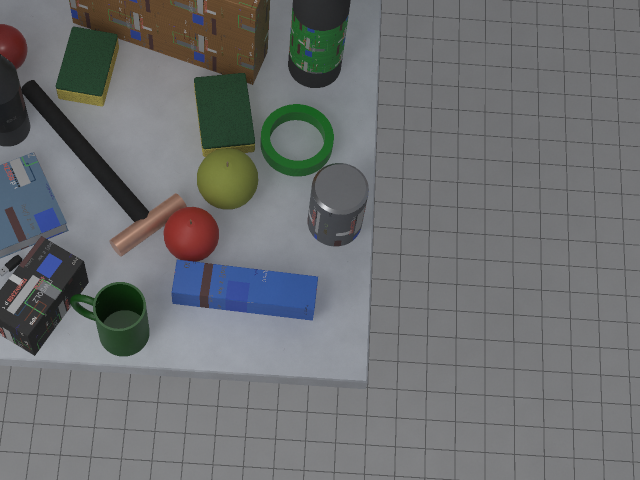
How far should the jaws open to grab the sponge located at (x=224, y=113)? 0.07 m
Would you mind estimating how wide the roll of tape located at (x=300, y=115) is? 0.10 m
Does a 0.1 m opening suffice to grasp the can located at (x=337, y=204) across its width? Yes
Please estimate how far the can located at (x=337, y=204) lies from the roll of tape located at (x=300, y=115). 0.21 m
